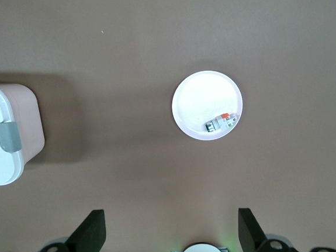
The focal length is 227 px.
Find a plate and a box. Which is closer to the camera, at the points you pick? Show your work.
Plate: pixel (197, 95), depth ≈ 59.7 cm
Box: pixel (24, 123), depth ≈ 53.0 cm
Depths: 53.0 < 59.7
Closer: box
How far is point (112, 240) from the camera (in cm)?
74.1
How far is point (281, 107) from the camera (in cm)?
61.1
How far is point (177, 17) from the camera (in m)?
0.545
